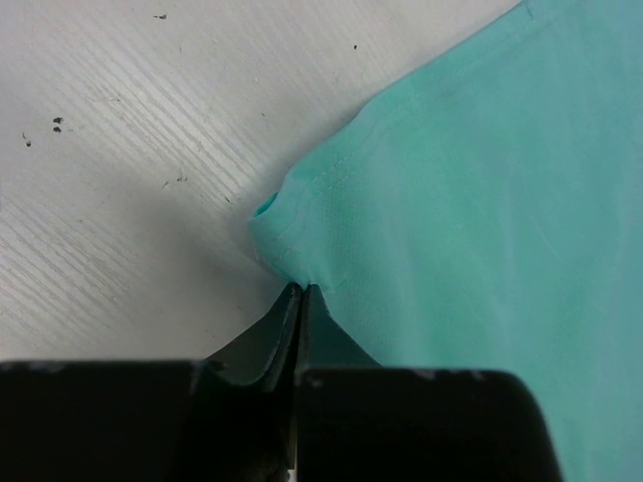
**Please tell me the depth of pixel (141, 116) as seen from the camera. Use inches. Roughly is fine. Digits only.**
5

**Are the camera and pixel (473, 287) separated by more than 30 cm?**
No.

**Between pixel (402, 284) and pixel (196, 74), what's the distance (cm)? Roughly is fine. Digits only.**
12

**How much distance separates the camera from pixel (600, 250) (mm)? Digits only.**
229

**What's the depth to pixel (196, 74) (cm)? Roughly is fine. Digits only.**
14

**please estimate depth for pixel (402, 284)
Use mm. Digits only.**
182

